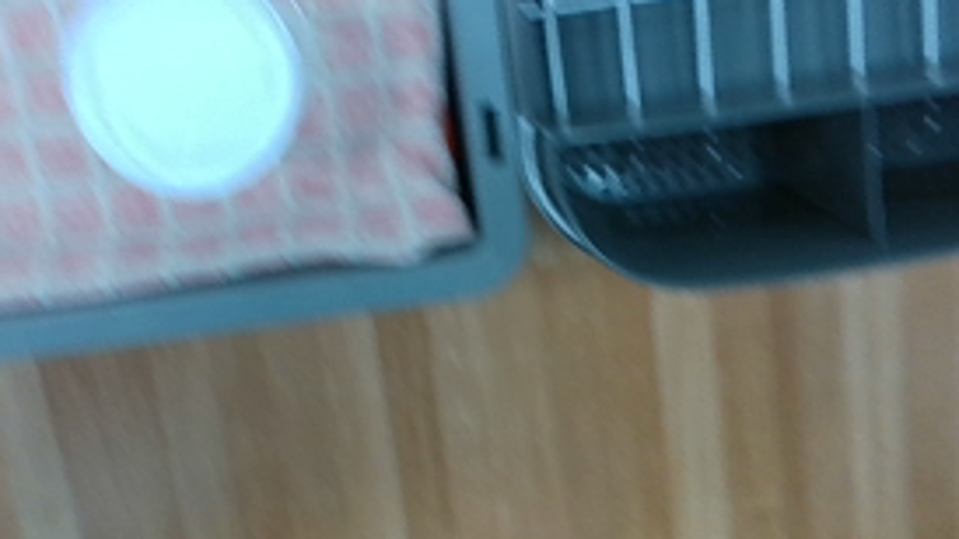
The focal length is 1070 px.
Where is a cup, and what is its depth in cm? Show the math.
Location: (183, 75)
Endpoints: (69, 100), (269, 0)
Apparent size = sqrt((269 - 69)**2 + (100 - 0)**2) = 224 px
True size ~ 6.5 cm
Depth = focal length * true size / apparent size = 1070 * 6.5 / 224 = 31.0 cm
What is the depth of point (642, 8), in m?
0.443
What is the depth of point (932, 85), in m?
0.432
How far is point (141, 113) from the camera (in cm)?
31.6
